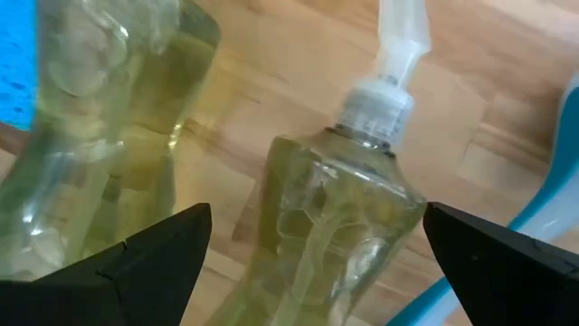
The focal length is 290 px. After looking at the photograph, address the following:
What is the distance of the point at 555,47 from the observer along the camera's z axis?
4.94 inches

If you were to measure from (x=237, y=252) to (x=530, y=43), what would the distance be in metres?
0.165

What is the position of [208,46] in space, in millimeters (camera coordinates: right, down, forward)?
(-40, -54, 136)

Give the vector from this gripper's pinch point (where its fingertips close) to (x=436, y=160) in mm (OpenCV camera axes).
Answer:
(55, -19, 25)

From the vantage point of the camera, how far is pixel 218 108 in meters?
0.143

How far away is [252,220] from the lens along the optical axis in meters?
0.148

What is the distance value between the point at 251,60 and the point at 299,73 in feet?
0.079

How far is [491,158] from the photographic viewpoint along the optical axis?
0.132 m

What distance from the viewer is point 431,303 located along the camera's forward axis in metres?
0.144

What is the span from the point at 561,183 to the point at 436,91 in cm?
7.0

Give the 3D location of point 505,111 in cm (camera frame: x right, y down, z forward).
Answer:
(9.4, -2.3, 13.0)

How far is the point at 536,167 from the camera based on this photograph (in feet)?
0.433

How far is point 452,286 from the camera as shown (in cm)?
9.2

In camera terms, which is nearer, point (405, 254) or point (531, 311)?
point (531, 311)

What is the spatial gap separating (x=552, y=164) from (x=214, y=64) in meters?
0.164

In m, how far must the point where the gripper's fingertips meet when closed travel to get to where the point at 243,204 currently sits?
0.052

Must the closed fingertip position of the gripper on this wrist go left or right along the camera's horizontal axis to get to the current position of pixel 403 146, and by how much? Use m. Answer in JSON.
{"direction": "right", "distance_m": 0.040}

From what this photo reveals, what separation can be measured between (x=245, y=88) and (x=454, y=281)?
0.379 feet

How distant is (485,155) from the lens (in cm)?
13.2

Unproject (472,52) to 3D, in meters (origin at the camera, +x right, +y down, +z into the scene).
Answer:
(0.078, -0.049, 0.128)

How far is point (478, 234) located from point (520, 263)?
0.013 m

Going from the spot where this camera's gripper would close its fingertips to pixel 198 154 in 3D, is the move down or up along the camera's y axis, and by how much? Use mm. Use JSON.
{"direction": "up", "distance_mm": 23}

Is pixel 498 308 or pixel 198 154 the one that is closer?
pixel 498 308

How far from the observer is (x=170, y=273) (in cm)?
7.8

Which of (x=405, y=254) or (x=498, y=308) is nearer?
(x=498, y=308)
